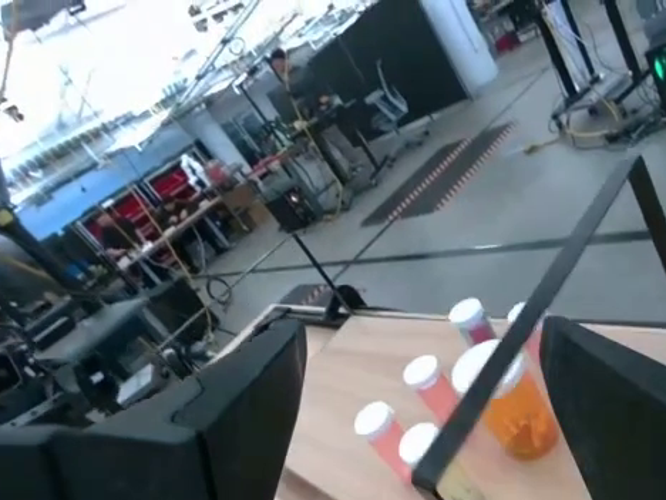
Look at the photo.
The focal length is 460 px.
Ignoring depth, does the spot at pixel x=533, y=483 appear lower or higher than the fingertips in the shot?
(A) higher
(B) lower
B
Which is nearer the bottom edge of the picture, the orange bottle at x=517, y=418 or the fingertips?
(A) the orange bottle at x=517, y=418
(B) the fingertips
A
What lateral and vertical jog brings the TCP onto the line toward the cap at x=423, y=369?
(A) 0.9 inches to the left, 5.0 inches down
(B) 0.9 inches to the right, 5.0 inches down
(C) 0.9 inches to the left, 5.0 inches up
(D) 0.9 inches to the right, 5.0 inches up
B
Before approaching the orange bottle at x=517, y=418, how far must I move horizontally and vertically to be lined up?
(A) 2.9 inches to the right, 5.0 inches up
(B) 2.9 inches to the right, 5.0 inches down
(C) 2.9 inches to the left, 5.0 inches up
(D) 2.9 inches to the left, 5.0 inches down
B
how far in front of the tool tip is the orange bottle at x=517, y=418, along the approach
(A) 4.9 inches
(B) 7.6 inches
A
